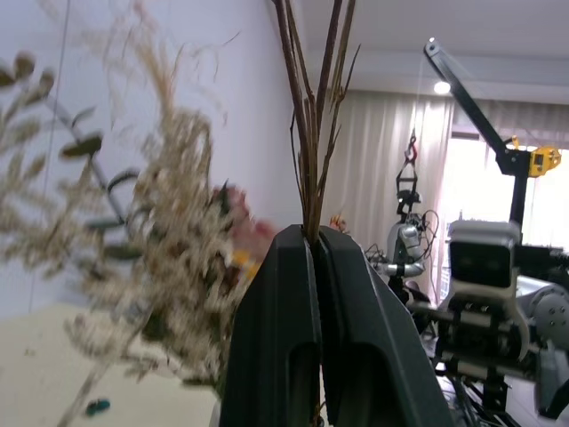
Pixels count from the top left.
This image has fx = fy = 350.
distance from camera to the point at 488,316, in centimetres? Its depth is about 25.4 centimetres.
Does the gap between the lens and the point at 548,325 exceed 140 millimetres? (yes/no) Yes
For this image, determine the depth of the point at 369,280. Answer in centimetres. About 6.9 centimetres from the camera.
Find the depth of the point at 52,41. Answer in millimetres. I'd estimate 604 millimetres.
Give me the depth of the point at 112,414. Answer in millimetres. About 408 millimetres from the camera.
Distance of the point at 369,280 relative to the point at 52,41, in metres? 0.749 metres or so.
